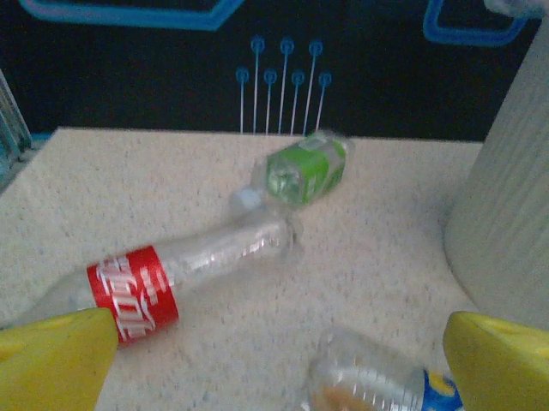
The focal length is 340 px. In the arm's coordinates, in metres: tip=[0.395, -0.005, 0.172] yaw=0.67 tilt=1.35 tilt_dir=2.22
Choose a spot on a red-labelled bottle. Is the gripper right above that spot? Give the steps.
Red-labelled bottle: pixel (133, 291)
Spot straight below the gripper: below the picture
Error right in the picture ~ -0.088 m
Error up in the picture ~ 0.080 m
Picture right, in the arm's axes = (cos(yaw), sin(yaw)) = (cos(0.67), sin(0.67)) = (0.784, 0.621)
Picture up, in the arm's axes = (-sin(yaw), cos(yaw)) = (-0.621, 0.784)
Move = error right * picture right + error up * picture up = -0.088 * (0.784, 0.621) + 0.080 * (-0.621, 0.784) = (-0.119, 0.008) m
New position = tip + move = (0.395, -0.005) + (-0.119, 0.008) = (0.276, 0.003) m
Distance to move = sqrt((-0.119)**2 + 0.008**2) = 0.119 m
Lined up (within 0.02 m)? 0.119 >= 0.02, so no
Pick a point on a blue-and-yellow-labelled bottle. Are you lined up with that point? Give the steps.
Blue-and-yellow-labelled bottle: pixel (377, 381)
Spot straight below the gripper: below the picture
Error right in the picture ~ 0.065 m
Error up in the picture ~ 0.032 m
Picture right, in the arm's axes = (cos(yaw), sin(yaw)) = (cos(0.67), sin(0.67)) = (0.784, 0.621)
Picture up, in the arm's axes = (-sin(yaw), cos(yaw)) = (-0.621, 0.784)
Move = error right * picture right + error up * picture up = 0.065 * (0.784, 0.621) + 0.032 * (-0.621, 0.784) = (0.031, 0.065) m
New position = tip + move = (0.395, -0.005) + (0.031, 0.065) = (0.426, 0.060) m
Distance to move = sqrt(0.031**2 + 0.065**2) = 0.072 m
Lined up (within 0.02 m)? 0.072 >= 0.02, so no
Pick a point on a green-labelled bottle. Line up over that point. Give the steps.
Green-labelled bottle: pixel (307, 167)
Spot straight below the gripper: below the picture
Error right in the picture ~ 0.036 m
Error up in the picture ~ 0.238 m
Picture right, in the arm's axes = (cos(yaw), sin(yaw)) = (cos(0.67), sin(0.67)) = (0.784, 0.621)
Picture up, in the arm's axes = (-sin(yaw), cos(yaw)) = (-0.621, 0.784)
Move = error right * picture right + error up * picture up = 0.036 * (0.784, 0.621) + 0.238 * (-0.621, 0.784) = (-0.120, 0.209) m
New position = tip + move = (0.395, -0.005) + (-0.120, 0.209) = (0.275, 0.204) m
Distance to move = sqrt((-0.120)**2 + 0.209**2) = 0.241 m
Lined up before moving (within 0.02 m)? 0.241 >= 0.02, so no
